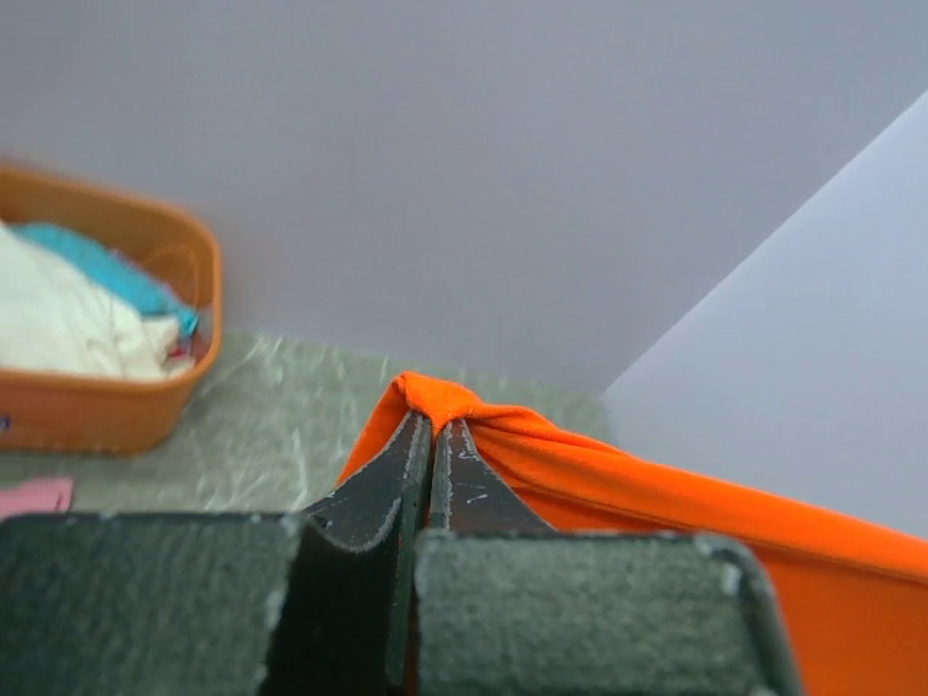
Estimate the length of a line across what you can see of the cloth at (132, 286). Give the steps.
Real span: about 20.6 cm
Edges: (34, 223), (195, 327)
Span in the image = sqrt((195 - 34)^2 + (327 - 223)^2) = 192 px
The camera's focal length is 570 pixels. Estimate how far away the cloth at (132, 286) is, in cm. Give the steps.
Depth = focal length * real span / span in the image = 570 * 20.6 / 192 = 61.2 cm
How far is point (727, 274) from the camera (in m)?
1.016
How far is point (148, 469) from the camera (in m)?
0.641
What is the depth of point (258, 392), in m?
0.783
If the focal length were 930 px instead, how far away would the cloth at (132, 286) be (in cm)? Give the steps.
Depth = focal length * real span / span in the image = 930 * 20.6 / 192 = 99.8 cm
